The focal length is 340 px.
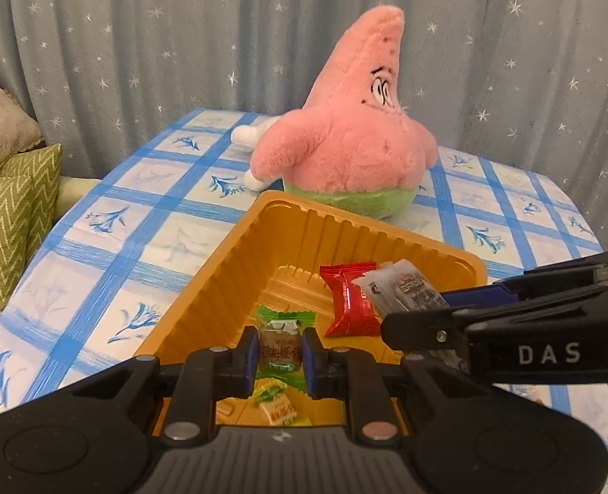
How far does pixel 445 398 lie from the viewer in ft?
0.226

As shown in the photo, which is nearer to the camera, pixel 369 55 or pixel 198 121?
pixel 369 55

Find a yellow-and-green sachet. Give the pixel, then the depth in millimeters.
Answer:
(275,402), 220 millimeters

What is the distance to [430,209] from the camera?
43.3 cm

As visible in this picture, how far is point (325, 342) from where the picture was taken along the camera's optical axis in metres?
0.274

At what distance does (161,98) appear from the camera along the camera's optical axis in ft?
2.228

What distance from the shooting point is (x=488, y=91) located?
571 mm

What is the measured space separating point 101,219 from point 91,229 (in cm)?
2.1

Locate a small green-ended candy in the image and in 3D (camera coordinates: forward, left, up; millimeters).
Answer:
(282, 345), at (145, 9, -44)

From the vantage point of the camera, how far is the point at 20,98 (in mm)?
684

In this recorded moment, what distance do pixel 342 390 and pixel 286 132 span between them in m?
0.244

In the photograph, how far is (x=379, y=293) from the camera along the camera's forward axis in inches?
6.73

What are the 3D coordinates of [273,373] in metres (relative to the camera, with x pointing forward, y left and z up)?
(0.144, 0.013, -0.057)

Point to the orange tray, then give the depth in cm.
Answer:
[218,277], 24.1 cm

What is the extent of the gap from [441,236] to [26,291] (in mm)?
486

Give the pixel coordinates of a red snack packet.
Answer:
(351, 303)

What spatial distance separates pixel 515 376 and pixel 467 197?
0.446 meters

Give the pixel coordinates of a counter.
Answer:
(119,247)

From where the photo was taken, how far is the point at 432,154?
1.313 ft

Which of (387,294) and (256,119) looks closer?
(387,294)

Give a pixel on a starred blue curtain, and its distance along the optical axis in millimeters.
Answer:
(154, 34), 565 millimeters

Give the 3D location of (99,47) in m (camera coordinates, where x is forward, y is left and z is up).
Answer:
(0.575, 0.465, 0.470)

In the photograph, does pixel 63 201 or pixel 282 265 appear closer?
pixel 282 265
